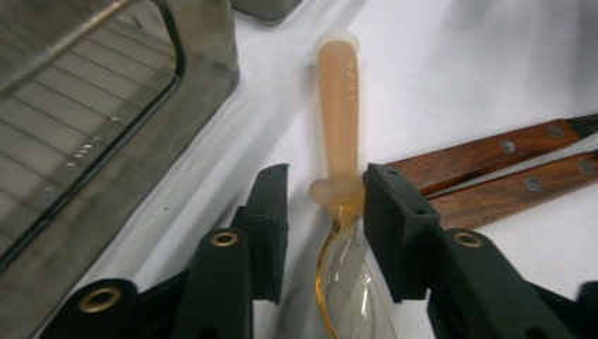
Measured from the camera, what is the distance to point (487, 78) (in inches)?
6.13

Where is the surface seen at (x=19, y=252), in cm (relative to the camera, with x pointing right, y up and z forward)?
(-6.7, -2.0, 7.2)

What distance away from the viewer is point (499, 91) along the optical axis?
15.2 centimetres

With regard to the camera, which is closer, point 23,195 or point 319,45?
point 23,195

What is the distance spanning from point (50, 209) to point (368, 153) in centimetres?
10.8

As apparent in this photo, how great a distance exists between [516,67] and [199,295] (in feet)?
0.62

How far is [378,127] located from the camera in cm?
13.6

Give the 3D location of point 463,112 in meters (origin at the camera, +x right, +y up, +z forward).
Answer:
(0.078, 0.027, 0.144)

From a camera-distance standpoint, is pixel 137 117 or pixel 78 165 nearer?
pixel 137 117

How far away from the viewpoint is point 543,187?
0.12 m

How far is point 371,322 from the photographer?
89mm

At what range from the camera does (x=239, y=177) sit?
11.9 cm

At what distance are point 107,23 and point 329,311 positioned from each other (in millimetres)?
167

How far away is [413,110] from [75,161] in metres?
0.14

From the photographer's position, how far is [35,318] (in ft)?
0.29

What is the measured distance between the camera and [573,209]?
0.12 metres

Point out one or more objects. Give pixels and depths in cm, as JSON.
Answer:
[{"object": "spoon", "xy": [339, 127], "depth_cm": 10.9}]

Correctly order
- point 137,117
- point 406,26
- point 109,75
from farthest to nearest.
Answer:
1. point 406,26
2. point 109,75
3. point 137,117
